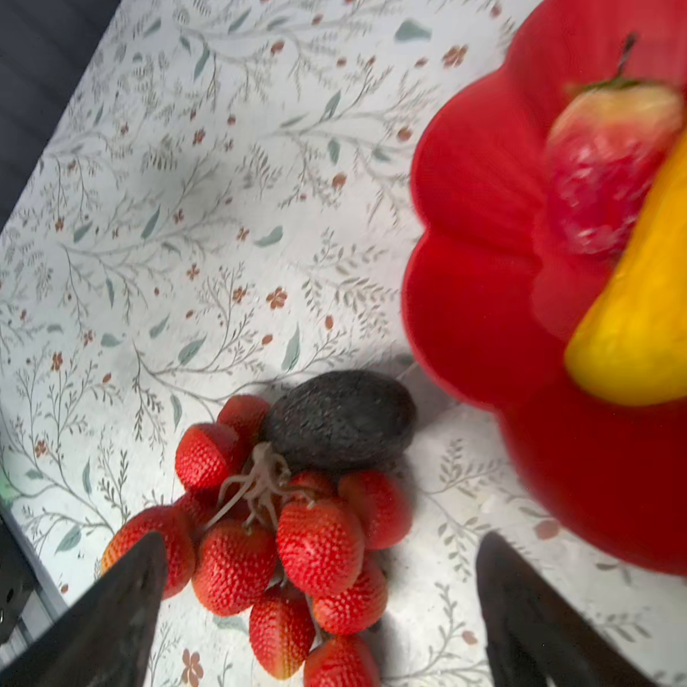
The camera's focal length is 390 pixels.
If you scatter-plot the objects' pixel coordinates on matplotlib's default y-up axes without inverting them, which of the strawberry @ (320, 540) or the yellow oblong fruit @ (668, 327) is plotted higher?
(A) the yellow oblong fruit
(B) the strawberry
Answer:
(B) the strawberry
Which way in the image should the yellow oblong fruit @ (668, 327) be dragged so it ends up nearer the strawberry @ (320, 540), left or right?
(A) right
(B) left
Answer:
(B) left
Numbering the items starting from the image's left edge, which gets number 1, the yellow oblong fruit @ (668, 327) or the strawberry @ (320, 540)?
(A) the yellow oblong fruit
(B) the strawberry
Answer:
(B) the strawberry
